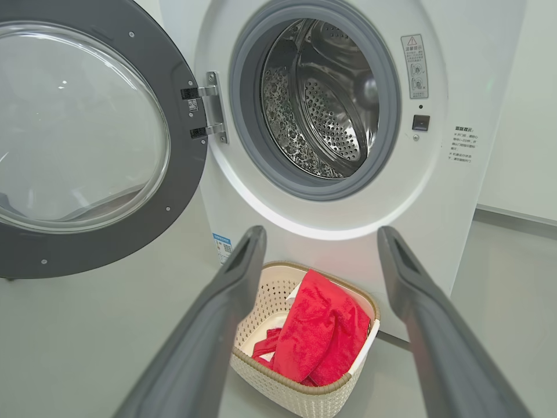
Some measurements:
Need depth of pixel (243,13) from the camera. 470mm
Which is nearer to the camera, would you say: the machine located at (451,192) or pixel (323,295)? The machine located at (451,192)
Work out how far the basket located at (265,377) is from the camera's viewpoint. 420mm
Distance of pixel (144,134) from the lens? 492mm
